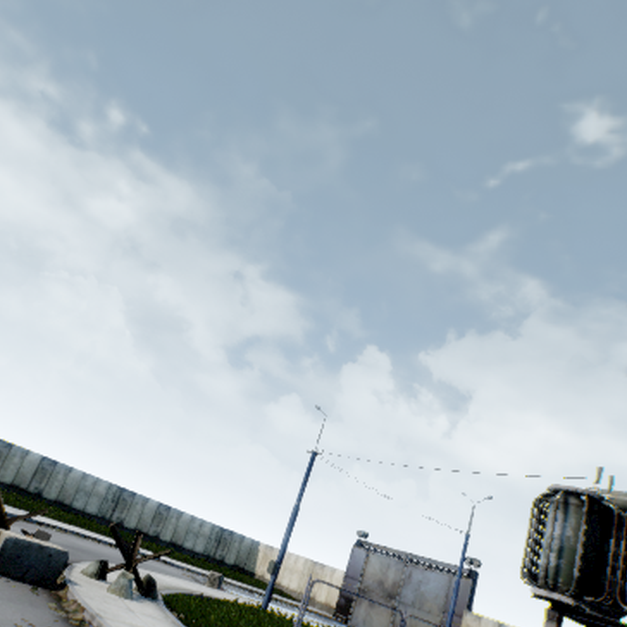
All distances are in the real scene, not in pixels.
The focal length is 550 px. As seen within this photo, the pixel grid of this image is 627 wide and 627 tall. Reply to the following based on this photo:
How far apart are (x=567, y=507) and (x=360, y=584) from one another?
31.7 meters

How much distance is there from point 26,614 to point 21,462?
35623mm

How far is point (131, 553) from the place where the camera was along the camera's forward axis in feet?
50.5

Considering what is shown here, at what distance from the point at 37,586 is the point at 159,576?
11368 millimetres

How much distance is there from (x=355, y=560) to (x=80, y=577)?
3351cm

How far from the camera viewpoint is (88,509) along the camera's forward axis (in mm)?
42516

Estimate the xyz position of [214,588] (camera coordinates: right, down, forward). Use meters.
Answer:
(-5.19, 14.21, 26.90)

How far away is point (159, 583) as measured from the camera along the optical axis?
1989 centimetres

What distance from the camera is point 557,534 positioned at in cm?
1484

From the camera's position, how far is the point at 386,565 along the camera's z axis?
41441mm

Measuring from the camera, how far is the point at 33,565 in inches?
485

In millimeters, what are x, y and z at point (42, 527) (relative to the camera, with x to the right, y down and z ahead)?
(-13551, 10780, 25504)

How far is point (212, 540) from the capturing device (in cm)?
4931

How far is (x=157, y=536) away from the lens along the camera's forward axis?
4593 cm

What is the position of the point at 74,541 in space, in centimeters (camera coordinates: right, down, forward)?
(-1166, 1120, 2503)

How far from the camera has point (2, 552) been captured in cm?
1177

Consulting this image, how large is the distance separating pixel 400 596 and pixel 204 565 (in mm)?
14862
